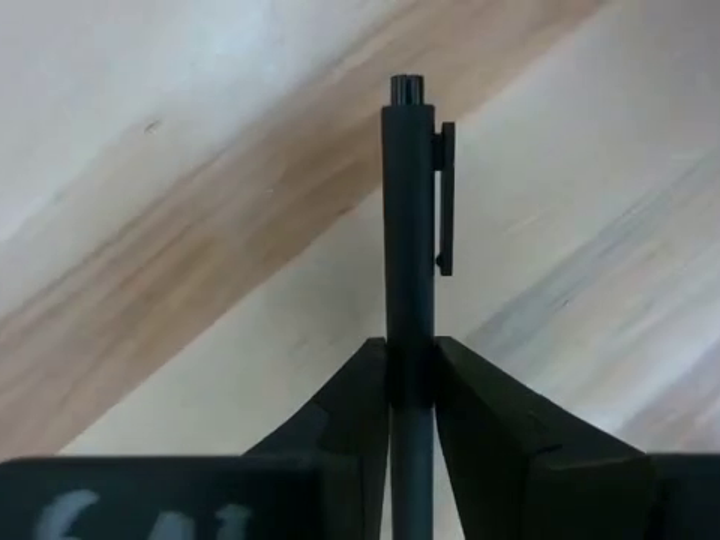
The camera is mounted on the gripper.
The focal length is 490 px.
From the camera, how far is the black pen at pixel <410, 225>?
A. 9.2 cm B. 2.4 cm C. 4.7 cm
A.
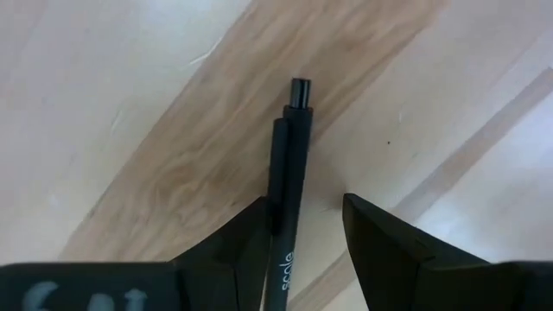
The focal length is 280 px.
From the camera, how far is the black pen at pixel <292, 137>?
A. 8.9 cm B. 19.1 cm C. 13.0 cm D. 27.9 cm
A.
